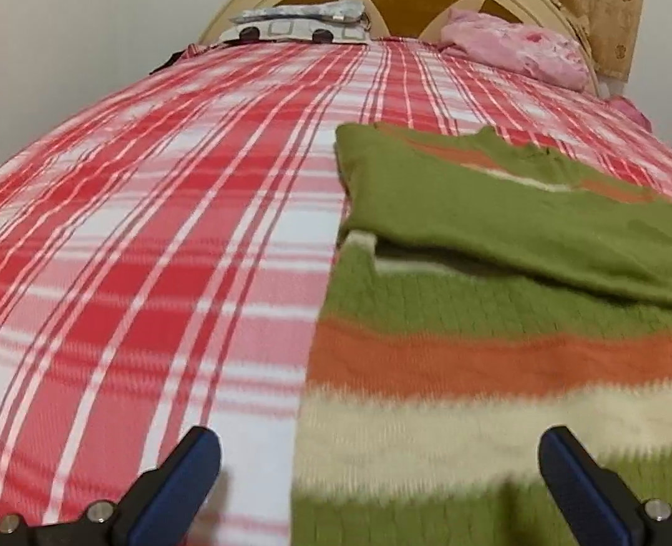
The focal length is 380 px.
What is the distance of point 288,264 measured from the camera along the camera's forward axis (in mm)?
214

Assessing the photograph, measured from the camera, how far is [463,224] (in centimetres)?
22.0

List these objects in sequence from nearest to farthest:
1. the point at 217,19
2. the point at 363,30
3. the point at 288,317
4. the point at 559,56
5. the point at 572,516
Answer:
the point at 572,516
the point at 288,317
the point at 559,56
the point at 363,30
the point at 217,19

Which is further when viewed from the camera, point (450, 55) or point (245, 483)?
point (450, 55)

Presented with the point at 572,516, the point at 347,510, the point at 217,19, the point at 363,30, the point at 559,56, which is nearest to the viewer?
the point at 572,516

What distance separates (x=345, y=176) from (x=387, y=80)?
1.522 ft

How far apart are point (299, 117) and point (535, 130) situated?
0.340 meters

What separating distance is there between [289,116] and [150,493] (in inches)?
16.91

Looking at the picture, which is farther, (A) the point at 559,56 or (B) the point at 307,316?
(A) the point at 559,56

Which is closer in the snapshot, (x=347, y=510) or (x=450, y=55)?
(x=347, y=510)

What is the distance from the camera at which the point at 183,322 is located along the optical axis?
17.6cm

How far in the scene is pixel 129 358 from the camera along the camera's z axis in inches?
6.13

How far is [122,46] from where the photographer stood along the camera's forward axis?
151.7 centimetres

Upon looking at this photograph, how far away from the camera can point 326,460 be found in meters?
0.120

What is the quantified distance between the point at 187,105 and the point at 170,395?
50.0 cm

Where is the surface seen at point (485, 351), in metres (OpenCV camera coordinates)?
(0.067, 0.034, 0.158)

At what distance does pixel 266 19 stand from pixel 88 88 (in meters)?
0.921

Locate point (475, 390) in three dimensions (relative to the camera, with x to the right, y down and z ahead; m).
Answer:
(0.056, 0.047, 0.141)

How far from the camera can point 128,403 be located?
13.8 centimetres

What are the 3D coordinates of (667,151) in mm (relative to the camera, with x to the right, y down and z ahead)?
(788, -336, 632)

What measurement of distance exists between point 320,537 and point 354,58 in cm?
100.1

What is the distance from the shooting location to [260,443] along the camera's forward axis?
0.129 m

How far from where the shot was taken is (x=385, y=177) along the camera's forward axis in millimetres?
257
